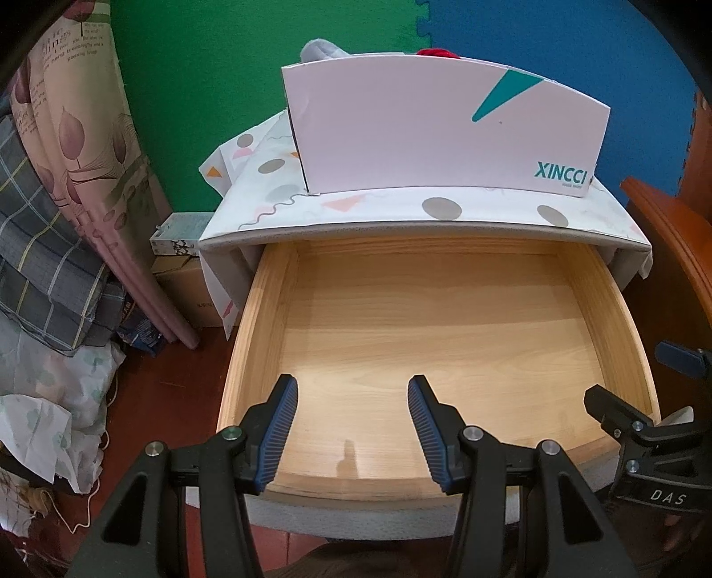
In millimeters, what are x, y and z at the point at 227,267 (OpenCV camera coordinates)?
(-121, -38, 248)

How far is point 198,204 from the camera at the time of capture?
616 mm

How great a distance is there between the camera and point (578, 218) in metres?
0.184

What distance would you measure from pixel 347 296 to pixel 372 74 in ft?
0.804

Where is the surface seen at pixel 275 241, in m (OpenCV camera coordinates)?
(-0.062, -0.052, 0.211)

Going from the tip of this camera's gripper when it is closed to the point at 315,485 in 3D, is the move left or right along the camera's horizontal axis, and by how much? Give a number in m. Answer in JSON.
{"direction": "left", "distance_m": 0.023}

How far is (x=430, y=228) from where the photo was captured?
192mm

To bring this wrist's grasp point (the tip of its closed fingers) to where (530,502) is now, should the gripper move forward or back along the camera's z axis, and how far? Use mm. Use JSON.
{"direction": "back", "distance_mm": 79}

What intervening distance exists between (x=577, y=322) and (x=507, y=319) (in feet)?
0.380

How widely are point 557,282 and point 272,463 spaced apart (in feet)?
1.329

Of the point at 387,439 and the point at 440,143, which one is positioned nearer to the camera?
the point at 440,143

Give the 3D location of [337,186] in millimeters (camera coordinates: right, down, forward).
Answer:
(-13, -101, 218)

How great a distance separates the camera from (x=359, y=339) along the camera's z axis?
11.70 inches

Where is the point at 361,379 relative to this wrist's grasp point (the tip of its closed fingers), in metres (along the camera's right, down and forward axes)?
(0.010, 0.039, 0.141)

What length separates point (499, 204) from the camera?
19.7cm

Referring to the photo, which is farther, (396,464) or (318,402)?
(318,402)

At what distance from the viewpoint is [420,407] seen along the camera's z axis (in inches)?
3.83

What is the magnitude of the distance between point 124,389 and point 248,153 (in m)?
0.804

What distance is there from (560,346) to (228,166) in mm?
578

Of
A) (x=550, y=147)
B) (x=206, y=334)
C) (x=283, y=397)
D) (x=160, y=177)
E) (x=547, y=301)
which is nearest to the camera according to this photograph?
(x=283, y=397)

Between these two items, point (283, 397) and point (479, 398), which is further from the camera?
point (479, 398)

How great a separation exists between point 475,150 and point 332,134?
0.382 ft

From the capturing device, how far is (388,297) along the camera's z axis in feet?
1.071

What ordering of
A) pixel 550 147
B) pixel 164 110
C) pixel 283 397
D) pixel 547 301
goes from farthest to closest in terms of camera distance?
pixel 164 110 → pixel 547 301 → pixel 550 147 → pixel 283 397

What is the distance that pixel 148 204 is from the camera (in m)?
0.499

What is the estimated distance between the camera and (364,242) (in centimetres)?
35.9

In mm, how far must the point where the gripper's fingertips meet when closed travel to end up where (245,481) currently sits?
77
